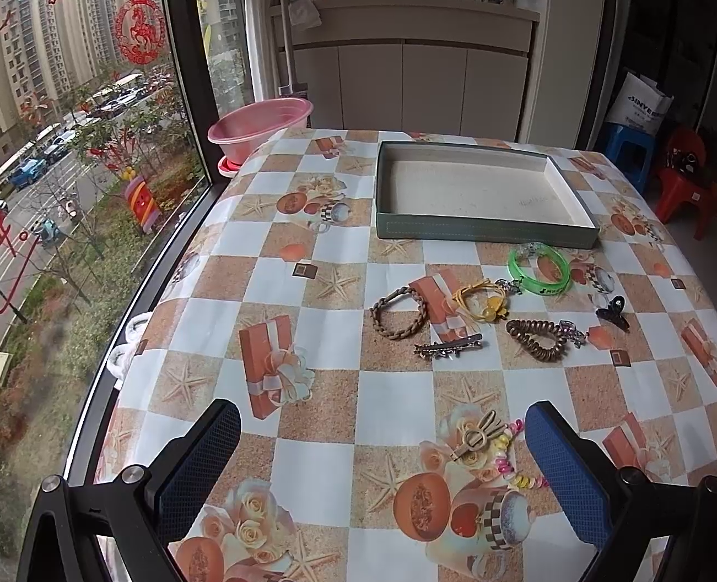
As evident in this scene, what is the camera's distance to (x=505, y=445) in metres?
0.23

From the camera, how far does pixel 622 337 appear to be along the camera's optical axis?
0.920ft

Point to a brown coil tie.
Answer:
[534, 338]

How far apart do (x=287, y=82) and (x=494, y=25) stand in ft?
3.14

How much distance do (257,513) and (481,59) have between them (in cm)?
166.9

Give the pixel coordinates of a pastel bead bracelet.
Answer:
(512, 460)

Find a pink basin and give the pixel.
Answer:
[260,126]

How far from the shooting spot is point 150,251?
37.22 inches

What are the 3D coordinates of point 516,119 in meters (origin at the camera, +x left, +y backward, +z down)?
(-0.755, -1.380, -0.852)

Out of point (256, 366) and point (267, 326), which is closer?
point (256, 366)

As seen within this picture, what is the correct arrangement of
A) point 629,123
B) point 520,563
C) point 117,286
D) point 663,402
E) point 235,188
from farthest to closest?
1. point 629,123
2. point 117,286
3. point 235,188
4. point 663,402
5. point 520,563

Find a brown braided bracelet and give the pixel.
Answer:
(398,314)

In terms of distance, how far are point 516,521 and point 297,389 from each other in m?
0.21

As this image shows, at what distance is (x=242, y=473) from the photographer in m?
0.22

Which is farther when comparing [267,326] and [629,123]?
[629,123]

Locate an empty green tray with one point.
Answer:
(488, 231)

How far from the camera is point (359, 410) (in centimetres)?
26.0

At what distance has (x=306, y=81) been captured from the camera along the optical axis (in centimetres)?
136.7

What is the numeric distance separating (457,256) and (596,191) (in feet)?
1.12

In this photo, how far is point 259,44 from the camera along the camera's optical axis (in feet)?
3.94

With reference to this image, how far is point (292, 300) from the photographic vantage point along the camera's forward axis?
33.7cm

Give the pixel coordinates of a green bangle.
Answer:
[538, 268]

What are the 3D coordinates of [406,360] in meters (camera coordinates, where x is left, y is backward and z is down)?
(-0.041, -0.289, 0.060)
